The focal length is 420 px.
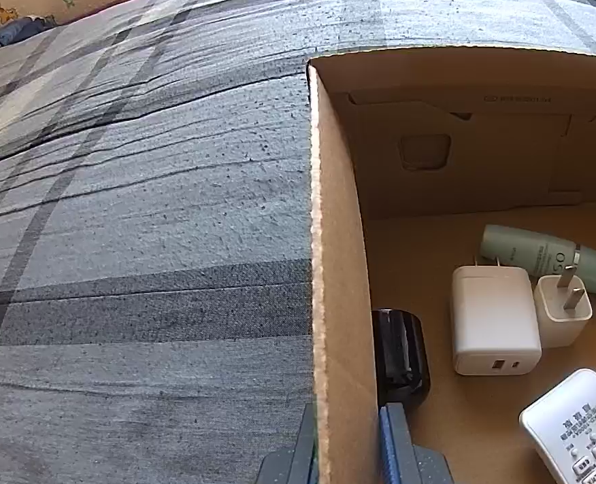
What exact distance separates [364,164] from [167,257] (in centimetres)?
14.8

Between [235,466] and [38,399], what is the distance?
15.2cm

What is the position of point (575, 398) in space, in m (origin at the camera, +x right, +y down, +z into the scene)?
(0.121, 0.065, 0.144)

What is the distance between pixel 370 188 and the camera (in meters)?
0.247

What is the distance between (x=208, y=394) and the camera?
0.686 feet

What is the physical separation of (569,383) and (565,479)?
0.147ft

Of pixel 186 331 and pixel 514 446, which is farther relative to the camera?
pixel 186 331

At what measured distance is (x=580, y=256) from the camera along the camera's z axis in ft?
0.627

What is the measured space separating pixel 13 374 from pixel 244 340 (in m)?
0.187

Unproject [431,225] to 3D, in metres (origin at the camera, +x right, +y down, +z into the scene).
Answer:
(0.083, -0.012, 0.254)

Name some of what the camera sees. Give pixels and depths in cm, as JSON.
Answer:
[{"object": "cardboard box", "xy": [335, 247], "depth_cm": 12.7}]

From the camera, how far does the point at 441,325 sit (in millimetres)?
208

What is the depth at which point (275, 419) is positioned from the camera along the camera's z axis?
19.3cm

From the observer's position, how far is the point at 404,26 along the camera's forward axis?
0.473 m

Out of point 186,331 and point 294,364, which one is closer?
point 294,364

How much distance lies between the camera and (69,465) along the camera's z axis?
0.631ft

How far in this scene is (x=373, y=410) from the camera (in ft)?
0.389

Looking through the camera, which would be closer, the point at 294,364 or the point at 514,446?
the point at 514,446
